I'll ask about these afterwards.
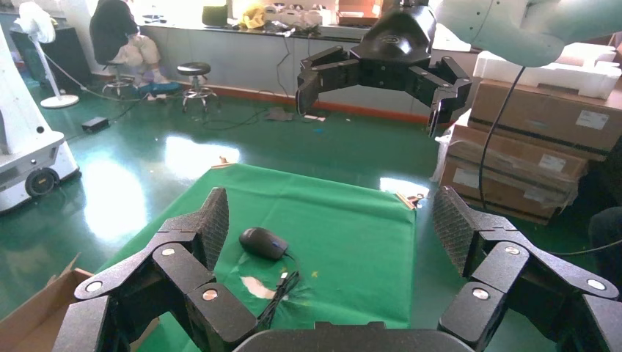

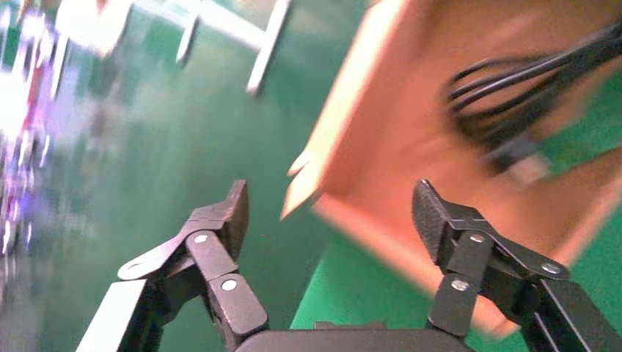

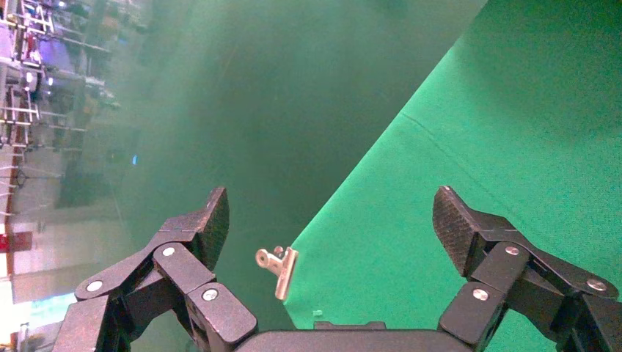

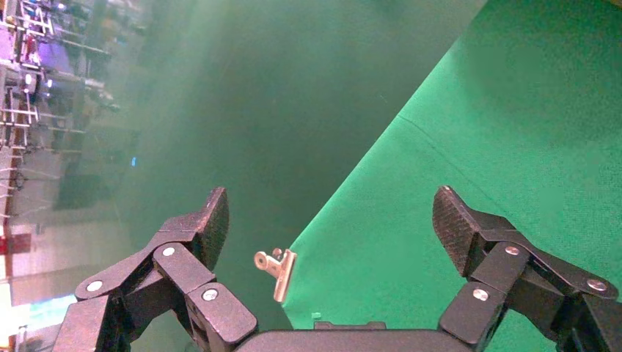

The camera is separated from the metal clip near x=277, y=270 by 44 cm.
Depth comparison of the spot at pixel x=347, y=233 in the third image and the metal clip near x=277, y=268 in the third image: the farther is the metal clip near x=277, y=268 in the third image.
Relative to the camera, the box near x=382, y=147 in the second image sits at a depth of 32 cm.
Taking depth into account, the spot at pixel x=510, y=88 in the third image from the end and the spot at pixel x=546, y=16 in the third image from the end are 6 cm apart.
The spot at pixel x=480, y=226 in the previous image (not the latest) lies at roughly 12 cm from the camera.
